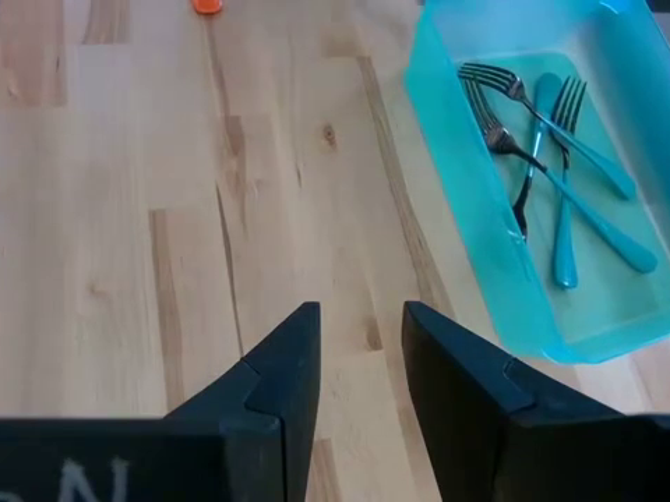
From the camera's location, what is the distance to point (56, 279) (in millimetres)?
259

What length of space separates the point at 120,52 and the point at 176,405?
0.788 ft

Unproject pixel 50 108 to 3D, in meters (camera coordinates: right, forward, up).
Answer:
(-0.184, 0.288, 0.093)

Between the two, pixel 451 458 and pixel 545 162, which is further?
pixel 545 162

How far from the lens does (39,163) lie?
0.906 feet

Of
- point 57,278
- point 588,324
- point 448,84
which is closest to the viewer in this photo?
point 57,278

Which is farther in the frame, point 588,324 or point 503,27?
point 503,27

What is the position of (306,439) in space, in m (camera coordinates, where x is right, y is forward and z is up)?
(-0.005, 0.075, -0.031)

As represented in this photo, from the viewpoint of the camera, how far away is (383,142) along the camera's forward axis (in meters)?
0.33

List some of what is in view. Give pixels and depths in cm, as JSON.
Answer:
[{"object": "teal tray", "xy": [529, 297], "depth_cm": 25.9}]

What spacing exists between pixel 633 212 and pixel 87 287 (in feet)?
1.30

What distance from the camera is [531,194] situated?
346 mm

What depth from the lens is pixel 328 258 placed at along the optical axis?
298 millimetres

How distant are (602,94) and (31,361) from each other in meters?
0.46

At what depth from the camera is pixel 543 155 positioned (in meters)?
0.36

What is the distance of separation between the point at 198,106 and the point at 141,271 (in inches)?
4.77

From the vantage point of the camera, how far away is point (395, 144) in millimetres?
335

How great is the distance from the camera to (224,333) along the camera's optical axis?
0.27 meters
